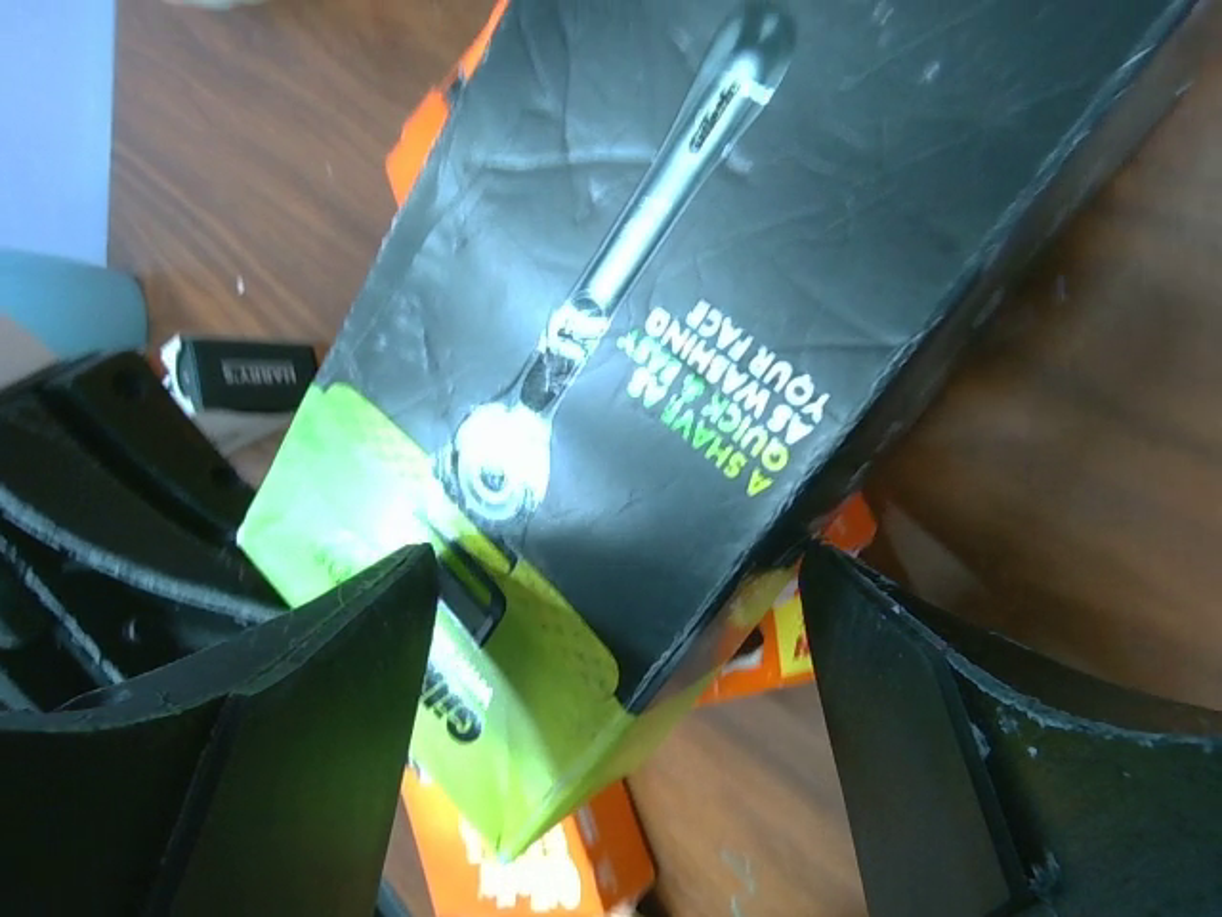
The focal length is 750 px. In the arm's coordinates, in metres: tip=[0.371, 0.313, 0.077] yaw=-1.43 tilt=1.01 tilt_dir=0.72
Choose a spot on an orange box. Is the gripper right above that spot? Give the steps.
Orange box: at (587, 868)
Spot straight below the gripper: (619, 560)
Error right in the image ≈ -0.052 m
Error up in the image ≈ -0.110 m
Image right, in the arm's axes = (cos(yaw), sin(yaw)) = (cos(-1.43), sin(-1.43)) = (0.140, -0.990)
Image up, in the arm's axes = (-sin(yaw), cos(yaw)) = (0.990, 0.140)
Move = error right · image right + error up · image up = -0.052 · (0.140, -0.990) + (-0.110) · (0.990, 0.140) = (-0.116, 0.036) m
Target = tip + move = (0.371, 0.313) + (-0.116, 0.036) = (0.255, 0.349) m
Length of the move = √((-0.116)² + 0.036²) = 0.121 m
Lined up (within 0.02 m)? 0.121 ≥ 0.02, so no
